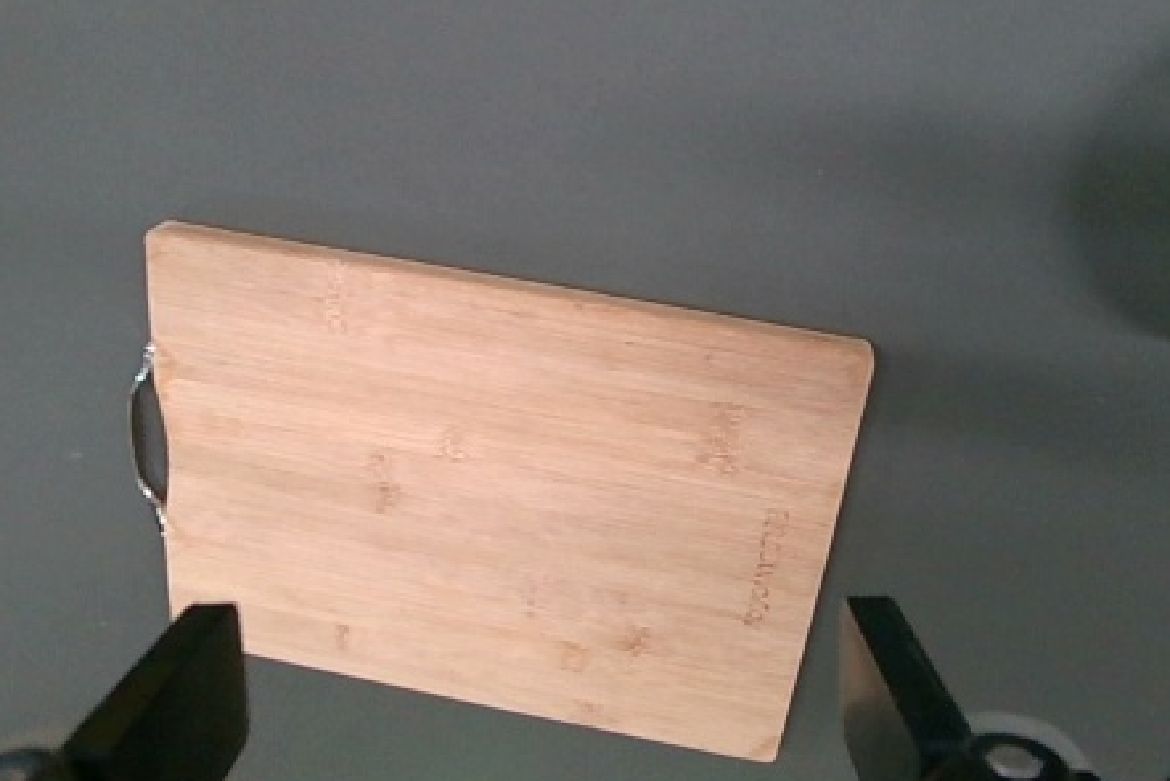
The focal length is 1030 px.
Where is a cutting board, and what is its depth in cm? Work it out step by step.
Pixel: (488, 491)
Edge pixels: (168, 438), (828, 553)
Apparent size = √((828 − 168)² + (553 − 438)²) = 670 px
Actual size ≈ 32.3 cm
Depth = focal length × actual size / apparent size = 1030 × 32.3 / 670 = 49.7 cm
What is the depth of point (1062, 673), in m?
0.492
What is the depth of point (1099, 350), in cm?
43.2
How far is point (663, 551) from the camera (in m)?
0.483
